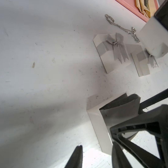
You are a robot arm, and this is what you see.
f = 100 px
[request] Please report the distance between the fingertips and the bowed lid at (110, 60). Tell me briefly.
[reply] The bowed lid at (110, 60) is 15.7 cm away.
